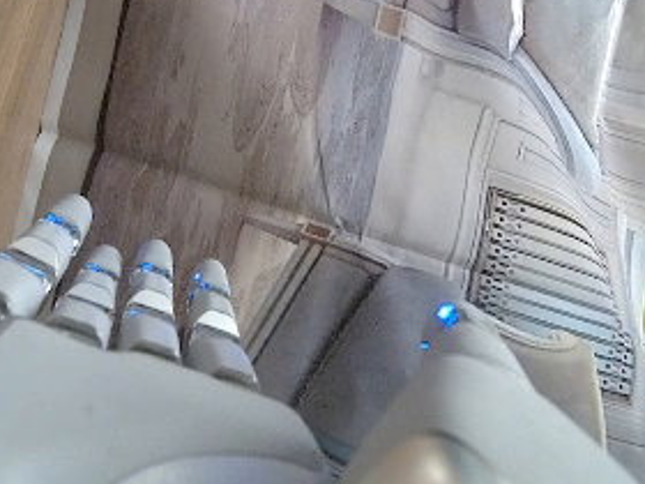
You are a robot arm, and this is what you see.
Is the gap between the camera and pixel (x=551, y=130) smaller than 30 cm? Nope.
